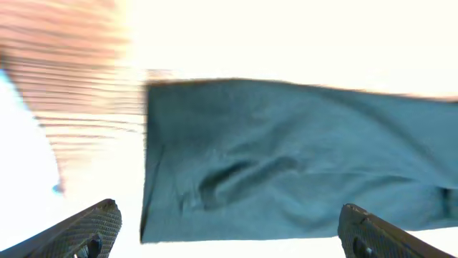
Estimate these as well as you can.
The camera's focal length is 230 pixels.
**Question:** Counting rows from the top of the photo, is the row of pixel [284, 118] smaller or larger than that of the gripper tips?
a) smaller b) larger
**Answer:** a

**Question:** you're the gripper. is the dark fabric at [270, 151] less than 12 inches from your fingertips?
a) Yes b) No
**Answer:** a

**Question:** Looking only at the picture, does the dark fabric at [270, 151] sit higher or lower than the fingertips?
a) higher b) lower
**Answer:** a

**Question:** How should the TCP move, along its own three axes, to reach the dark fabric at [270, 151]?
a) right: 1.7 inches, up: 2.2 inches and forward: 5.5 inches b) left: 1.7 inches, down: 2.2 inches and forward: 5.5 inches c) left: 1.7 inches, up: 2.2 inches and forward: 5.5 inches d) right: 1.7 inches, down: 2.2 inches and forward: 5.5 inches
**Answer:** d

